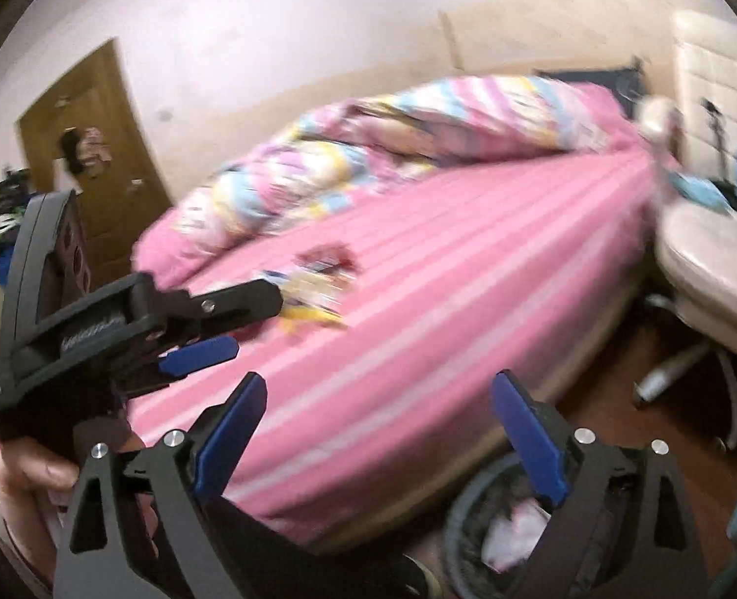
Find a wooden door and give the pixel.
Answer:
[116, 200]

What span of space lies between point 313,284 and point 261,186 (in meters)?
0.514

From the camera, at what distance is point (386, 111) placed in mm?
728

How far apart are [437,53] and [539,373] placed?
2294mm

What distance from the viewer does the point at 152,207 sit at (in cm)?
145.7

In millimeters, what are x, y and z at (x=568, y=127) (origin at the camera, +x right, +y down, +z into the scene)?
(590, -512, 647)

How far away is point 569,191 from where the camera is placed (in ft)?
1.628

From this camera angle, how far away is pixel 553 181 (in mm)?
556

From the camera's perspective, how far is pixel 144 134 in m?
1.267

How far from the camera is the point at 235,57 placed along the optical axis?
4.244ft

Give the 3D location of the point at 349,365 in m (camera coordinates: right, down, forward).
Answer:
(-0.023, 0.080, 0.360)

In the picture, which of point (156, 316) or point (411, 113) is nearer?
point (156, 316)

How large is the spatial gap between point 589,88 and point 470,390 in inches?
47.74

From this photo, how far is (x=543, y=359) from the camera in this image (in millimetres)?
414

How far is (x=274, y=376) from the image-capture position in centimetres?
36.6

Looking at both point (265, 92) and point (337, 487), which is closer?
point (337, 487)

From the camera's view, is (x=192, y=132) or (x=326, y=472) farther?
(x=192, y=132)

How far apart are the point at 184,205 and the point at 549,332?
101.8cm
